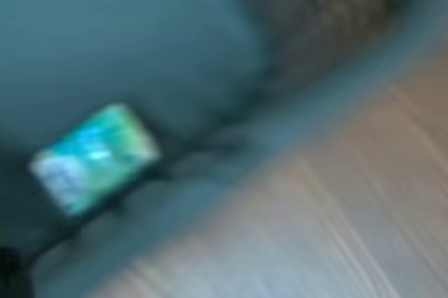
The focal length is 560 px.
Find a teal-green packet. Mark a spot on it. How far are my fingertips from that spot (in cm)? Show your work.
Where the fingertips would meet: pixel (297, 280), depth ≈ 9.5 cm
Teal-green packet: pixel (95, 159), depth ≈ 42.7 cm
Ahead = object depth - fingertip depth = 42.7 - 9.5 = 33.2 cm
Right of the fingertips ≈ -15.8 cm
Down from the fingertips ≈ 2.5 cm
Distance = √(ahead² + right² + down²) = √(33.2² + (-15.8)² + 2.5²) = 36.9 cm
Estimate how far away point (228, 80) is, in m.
0.491
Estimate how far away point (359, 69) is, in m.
0.256
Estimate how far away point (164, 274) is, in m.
0.466
